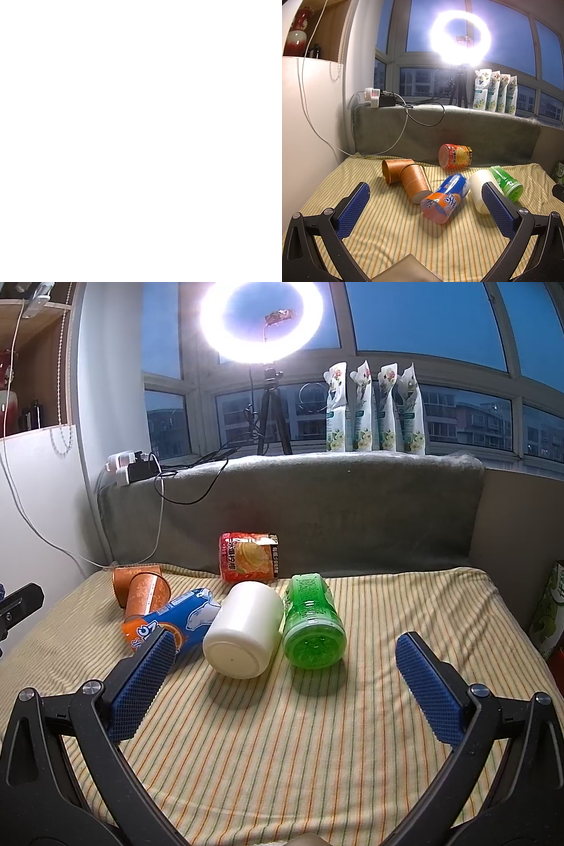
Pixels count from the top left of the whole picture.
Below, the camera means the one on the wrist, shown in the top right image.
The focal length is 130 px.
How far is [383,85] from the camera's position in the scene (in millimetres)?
1078

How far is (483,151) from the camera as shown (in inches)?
19.26

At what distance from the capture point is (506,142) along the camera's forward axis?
0.473m

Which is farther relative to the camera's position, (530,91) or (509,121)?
(530,91)

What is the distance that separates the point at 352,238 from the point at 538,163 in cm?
80.2

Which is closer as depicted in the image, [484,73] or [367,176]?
[367,176]

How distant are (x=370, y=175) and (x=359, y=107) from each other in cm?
27.1

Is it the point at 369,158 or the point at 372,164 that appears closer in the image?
the point at 372,164

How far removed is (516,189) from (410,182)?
0.849ft

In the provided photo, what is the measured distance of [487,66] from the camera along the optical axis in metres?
1.045

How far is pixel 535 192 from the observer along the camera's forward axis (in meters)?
0.286

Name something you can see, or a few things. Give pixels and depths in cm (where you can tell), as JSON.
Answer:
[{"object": "blue-orange cup", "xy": [446, 198], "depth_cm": 23.3}, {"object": "grey cushion", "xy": [450, 132], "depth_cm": 47.3}, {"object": "power strip", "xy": [376, 97], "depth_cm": 45.8}, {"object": "tripod", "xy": [460, 41], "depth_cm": 50.9}, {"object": "green cup", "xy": [506, 182], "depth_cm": 27.7}, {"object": "white cup", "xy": [478, 193]}]

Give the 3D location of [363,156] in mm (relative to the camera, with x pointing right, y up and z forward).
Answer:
(-241, -60, 507)

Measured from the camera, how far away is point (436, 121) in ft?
1.521

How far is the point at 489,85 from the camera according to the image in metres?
0.582

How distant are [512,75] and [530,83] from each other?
261 mm

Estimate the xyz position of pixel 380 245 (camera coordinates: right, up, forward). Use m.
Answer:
(-0.077, -0.183, 0.174)

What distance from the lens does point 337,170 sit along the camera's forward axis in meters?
0.381
